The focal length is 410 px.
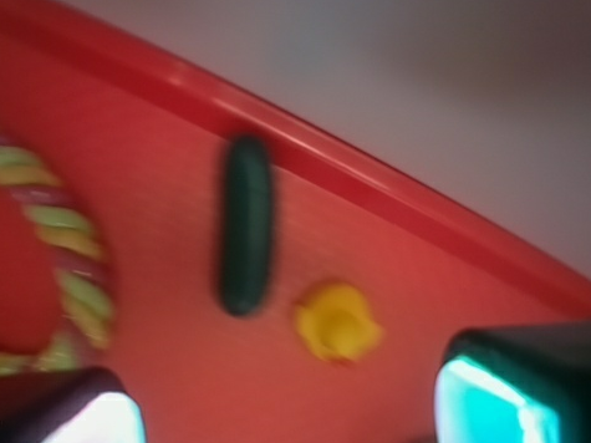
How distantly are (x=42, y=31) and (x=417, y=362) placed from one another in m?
0.221

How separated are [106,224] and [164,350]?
60mm

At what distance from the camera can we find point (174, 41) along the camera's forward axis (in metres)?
0.175

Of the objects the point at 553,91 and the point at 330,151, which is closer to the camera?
the point at 330,151

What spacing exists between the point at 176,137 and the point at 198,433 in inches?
5.21

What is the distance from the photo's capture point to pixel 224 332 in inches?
7.08

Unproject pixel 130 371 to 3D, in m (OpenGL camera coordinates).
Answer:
(-0.072, -0.065, -0.174)

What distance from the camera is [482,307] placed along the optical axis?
200mm

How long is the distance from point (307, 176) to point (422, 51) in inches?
3.27

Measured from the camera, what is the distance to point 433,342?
196 mm

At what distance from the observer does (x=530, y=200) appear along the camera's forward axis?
20.7 centimetres

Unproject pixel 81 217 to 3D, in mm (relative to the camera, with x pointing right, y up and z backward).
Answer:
(-89, 2, -168)

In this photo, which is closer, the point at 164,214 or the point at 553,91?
the point at 164,214

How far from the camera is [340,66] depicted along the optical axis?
7.49 inches

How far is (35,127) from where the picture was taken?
0.167 m

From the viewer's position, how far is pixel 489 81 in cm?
20.3

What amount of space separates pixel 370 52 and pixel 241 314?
0.433 ft

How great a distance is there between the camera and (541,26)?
0.208 metres

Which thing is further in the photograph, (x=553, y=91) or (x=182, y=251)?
(x=553, y=91)

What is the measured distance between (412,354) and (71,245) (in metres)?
0.161

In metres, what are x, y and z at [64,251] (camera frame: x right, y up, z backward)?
(-0.096, -0.012, -0.166)
